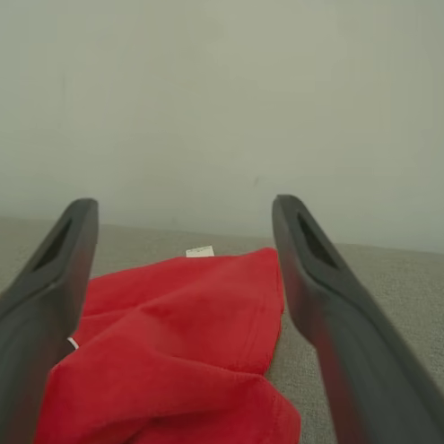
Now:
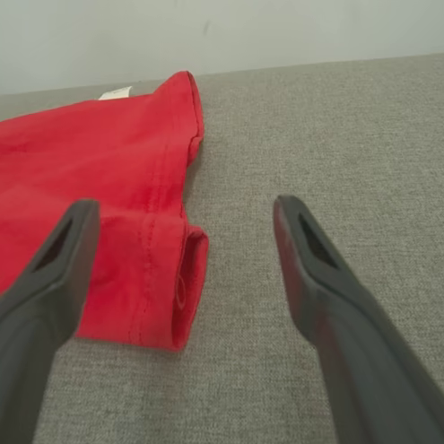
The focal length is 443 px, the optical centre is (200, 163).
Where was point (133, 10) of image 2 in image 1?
[191, 155]
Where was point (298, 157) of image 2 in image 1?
hidden
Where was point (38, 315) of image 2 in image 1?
on the gripper
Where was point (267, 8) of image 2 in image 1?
[319, 173]
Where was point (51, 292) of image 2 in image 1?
on the gripper
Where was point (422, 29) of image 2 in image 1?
out of view
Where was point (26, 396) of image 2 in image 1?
on the gripper
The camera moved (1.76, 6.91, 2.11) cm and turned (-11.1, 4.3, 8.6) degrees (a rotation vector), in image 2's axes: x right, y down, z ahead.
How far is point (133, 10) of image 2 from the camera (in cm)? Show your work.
Same point in image 1: (191, 155)
Lens distortion: small
Corrected for the turn = (191, 155) rotated by (11.1, -4.3, -8.6) degrees = (149, 72)
Shift in y = 72 − 10 = 62 px
Pixels from centre = 72 − 163 = -91 px
Depth = (focal length × move down − pixels from centre × move ahead) / shift = (443 × 6.91 − (-91) × 2.11) / 62 = (3061.13 − (-192.01)) / 62 = 3253.14 / 62 = 52.5 cm
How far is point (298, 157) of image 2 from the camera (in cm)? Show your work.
Same point in image 1: hidden, so can't triangulate
Depth ≈ 25.3 cm
